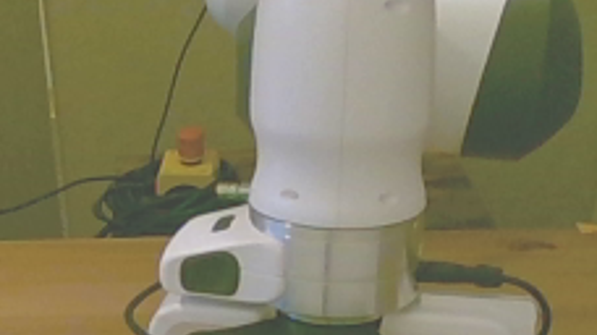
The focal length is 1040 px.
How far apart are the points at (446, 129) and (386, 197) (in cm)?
9.0
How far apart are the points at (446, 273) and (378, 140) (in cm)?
8.8
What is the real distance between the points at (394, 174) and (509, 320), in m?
0.10
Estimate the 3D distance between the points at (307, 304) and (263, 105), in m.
0.10
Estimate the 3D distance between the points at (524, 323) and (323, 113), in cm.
15.4
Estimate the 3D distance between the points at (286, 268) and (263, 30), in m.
0.11
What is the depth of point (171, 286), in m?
0.53
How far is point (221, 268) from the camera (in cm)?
51.2
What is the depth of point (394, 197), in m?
0.48
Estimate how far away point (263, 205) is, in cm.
49.8
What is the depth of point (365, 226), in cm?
48.2
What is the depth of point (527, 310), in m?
0.51
